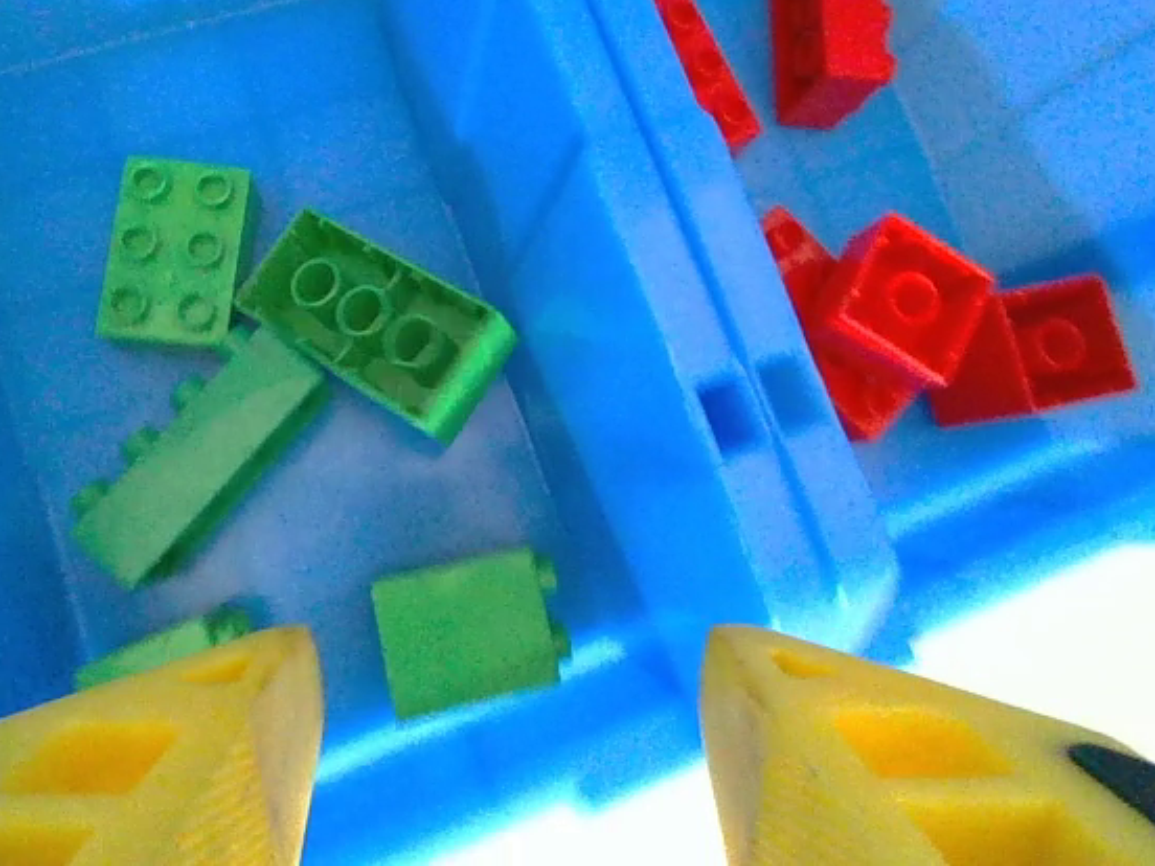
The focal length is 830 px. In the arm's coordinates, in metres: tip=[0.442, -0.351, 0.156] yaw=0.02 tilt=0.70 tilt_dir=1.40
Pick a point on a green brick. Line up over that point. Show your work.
Green brick: pixel (183, 237)
Where the gripper would land: (445, 615)
Error right in the image ≈ -0.067 m
Error up in the image ≈ 0.093 m
Image right, in the arm's axes = (cos(yaw), sin(yaw)) = (cos(0.02), sin(0.02)) = (1.000, 0.020)
Image up, in the arm's axes = (-sin(yaw), cos(yaw)) = (-0.020, 1.000)
Move = error right * image right + error up * image up = -0.067 * (1.000, 0.020) + 0.093 * (-0.020, 1.000) = (-0.069, 0.092) m
Target = tip + move = (0.442, -0.351) + (-0.069, 0.092) = (0.373, -0.259) m
Length of the move = sqrt((-0.069)^2 + 0.092^2) = 0.115 m
Lined up already (within 0.02 m)? 0.115 >= 0.02, so no
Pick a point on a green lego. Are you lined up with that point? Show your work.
Green lego: pixel (404, 337)
Where the gripper would land: (445, 615)
Error right in the image ≈ -0.011 m
Error up in the image ≈ 0.062 m
Image right, in the arm's axes = (cos(yaw), sin(yaw)) = (cos(0.02), sin(0.02)) = (1.000, 0.020)
Image up, in the arm's axes = (-sin(yaw), cos(yaw)) = (-0.020, 1.000)
Move = error right * image right + error up * image up = -0.011 * (1.000, 0.020) + 0.062 * (-0.020, 1.000) = (-0.012, 0.062) m
Target = tip + move = (0.442, -0.351) + (-0.012, 0.062) = (0.430, -0.289) m
Length of the move = sqrt((-0.012)^2 + 0.062^2) = 0.063 m
Lined up (within 0.02 m)? 0.063 >= 0.02, so no
